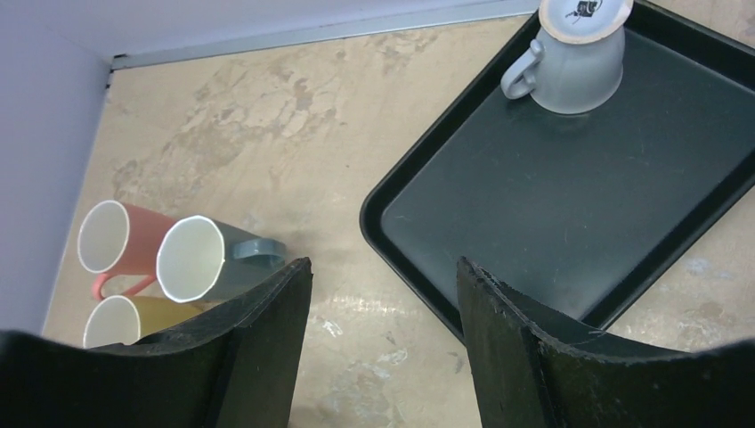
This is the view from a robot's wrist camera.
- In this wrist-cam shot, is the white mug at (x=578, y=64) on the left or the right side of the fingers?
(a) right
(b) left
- (a) right
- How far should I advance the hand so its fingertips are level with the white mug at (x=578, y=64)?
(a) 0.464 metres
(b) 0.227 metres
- (b) 0.227 metres
